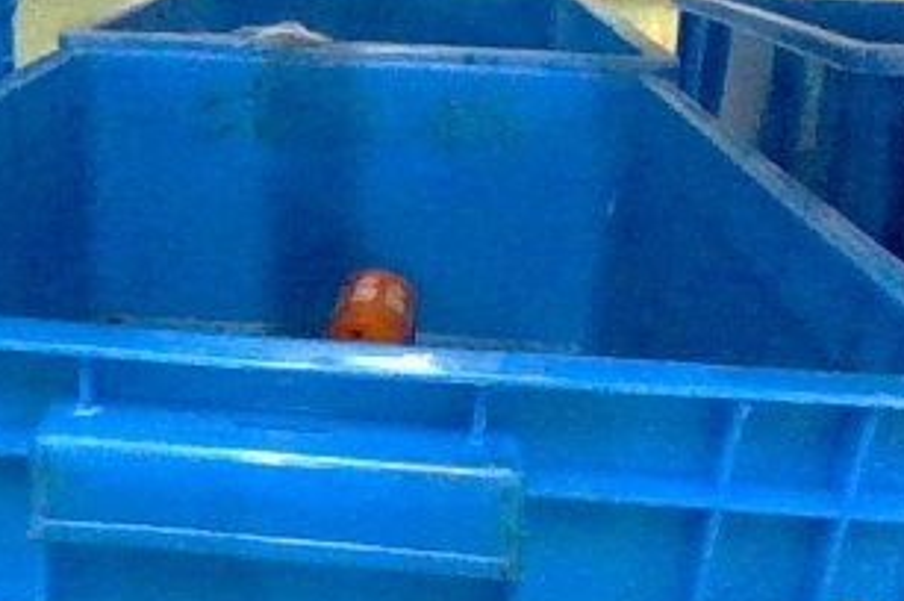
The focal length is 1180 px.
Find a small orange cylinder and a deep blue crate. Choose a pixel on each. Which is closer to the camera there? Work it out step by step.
Small orange cylinder: pixel (375, 304), depth: about 63.3 cm
Deep blue crate: pixel (802, 75), depth: about 75.3 cm
Compare the depths: 63.3 < 75.3
Answer: small orange cylinder
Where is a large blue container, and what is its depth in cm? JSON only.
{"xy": [611, 537], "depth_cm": 26.5}
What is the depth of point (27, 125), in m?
0.571
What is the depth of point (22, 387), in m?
0.263
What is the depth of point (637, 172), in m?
0.623
